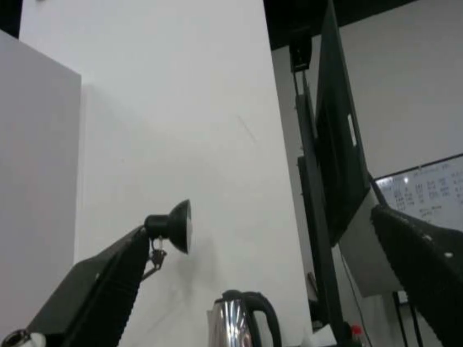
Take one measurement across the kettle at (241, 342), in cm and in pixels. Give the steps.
True span ≈ 20.1 cm
Edge pixels: (208, 343), (280, 342)
Span in pixels = √((280 − 208)² + (343 − 342)²) = 72 px
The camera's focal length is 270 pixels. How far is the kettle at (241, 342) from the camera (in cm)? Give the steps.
Distance = focal length × true span / span in pixels = 270 × 20.1 / 72 = 75.4 cm
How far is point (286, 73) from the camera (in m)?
2.91
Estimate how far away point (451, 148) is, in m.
2.44
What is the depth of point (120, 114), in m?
1.07
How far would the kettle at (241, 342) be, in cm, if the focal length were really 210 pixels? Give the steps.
Distance = focal length × true span / span in pixels = 210 × 20.1 / 72 = 58.6 cm
